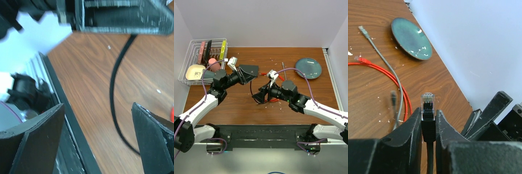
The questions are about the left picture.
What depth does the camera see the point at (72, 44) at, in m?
Depth: 0.604 m.
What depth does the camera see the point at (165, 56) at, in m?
Depth: 0.371 m.
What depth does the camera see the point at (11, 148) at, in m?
Depth: 0.061 m.
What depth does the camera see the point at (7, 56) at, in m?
Depth: 0.657 m.
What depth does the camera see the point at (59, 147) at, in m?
Depth: 0.412 m.
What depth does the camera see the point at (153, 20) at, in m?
Depth: 0.113 m.
